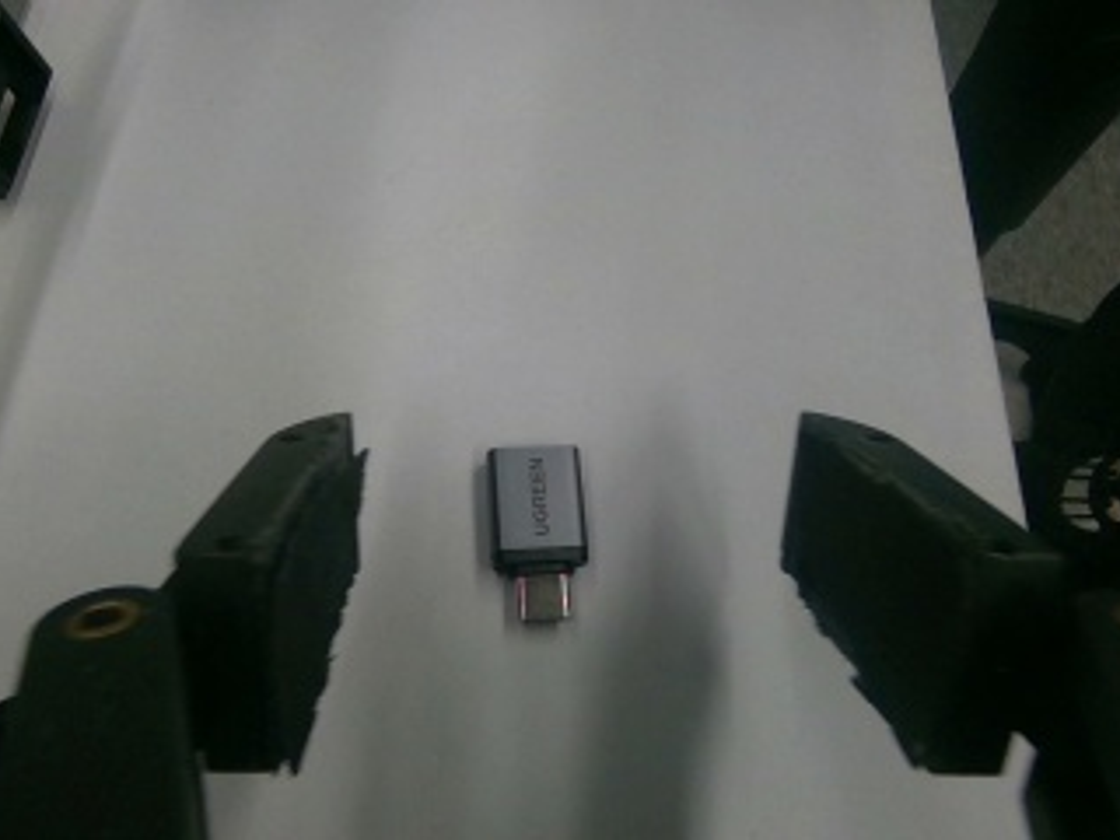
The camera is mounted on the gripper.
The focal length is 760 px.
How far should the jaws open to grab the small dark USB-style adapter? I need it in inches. about 0.5 inches
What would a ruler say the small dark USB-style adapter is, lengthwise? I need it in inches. about 1.0 inches
